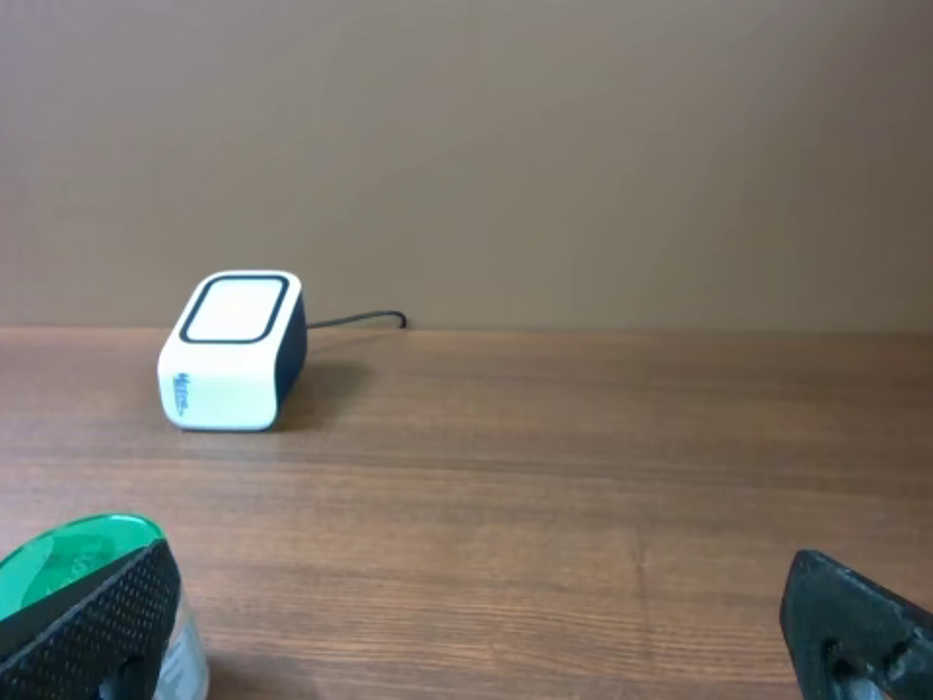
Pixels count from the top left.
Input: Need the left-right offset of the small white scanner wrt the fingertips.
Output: 18.4 cm left
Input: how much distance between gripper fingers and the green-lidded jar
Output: 22.5 cm
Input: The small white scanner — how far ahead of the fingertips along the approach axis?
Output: 34.9 cm
